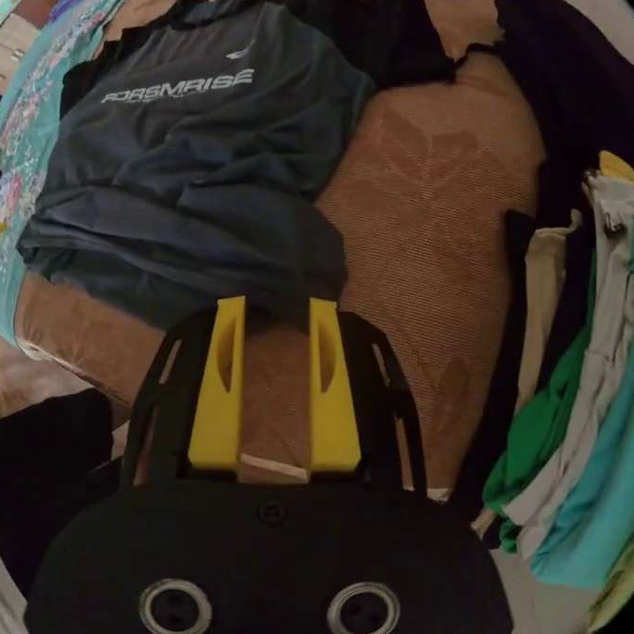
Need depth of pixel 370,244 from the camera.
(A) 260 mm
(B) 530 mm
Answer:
(A)
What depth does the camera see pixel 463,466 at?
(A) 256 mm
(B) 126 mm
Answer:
(A)
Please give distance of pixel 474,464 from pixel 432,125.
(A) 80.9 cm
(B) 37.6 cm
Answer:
(B)
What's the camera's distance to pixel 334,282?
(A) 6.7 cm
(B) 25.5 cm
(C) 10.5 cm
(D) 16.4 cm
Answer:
(B)
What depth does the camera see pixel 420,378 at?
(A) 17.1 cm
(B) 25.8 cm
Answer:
(B)
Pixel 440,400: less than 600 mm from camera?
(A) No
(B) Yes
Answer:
(B)
